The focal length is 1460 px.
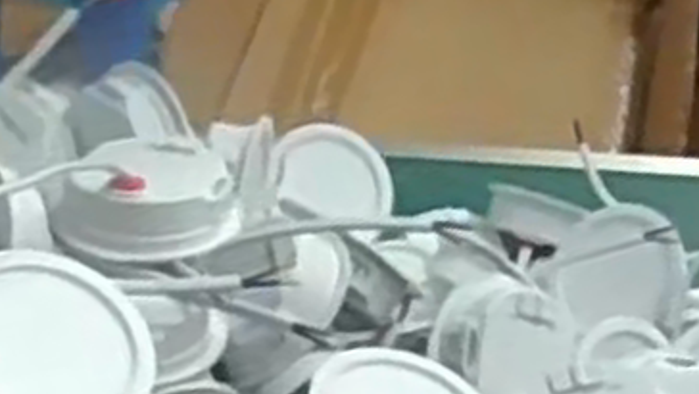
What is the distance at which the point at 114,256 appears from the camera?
53.8cm

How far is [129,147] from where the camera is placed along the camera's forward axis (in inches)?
22.39

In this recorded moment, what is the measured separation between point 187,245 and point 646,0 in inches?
33.29

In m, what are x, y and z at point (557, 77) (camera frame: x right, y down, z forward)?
(0.178, -0.101, 1.238)

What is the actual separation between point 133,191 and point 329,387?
0.10 meters

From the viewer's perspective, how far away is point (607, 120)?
1200 millimetres

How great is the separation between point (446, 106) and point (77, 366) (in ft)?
2.46

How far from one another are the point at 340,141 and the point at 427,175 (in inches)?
4.41

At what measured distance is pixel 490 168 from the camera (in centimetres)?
90.0

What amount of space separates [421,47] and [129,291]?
2.520 ft

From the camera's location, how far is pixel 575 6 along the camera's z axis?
1.30 metres

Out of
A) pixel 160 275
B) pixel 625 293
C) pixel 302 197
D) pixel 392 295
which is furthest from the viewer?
pixel 302 197

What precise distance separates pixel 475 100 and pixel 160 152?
67.6 cm

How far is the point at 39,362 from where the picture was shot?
47.6 cm

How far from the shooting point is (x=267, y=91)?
1.17 m

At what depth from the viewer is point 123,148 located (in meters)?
0.57

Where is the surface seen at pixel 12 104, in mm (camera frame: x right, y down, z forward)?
(-141, -39, 616)

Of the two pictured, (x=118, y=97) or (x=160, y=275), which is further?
(x=118, y=97)

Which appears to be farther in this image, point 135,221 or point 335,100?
point 335,100

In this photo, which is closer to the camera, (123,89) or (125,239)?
(125,239)

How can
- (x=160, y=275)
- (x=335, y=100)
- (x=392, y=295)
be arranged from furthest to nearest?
(x=335, y=100) → (x=392, y=295) → (x=160, y=275)

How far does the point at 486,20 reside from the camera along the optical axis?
4.211ft

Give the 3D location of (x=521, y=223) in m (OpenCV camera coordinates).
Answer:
(0.093, 0.014, 0.788)
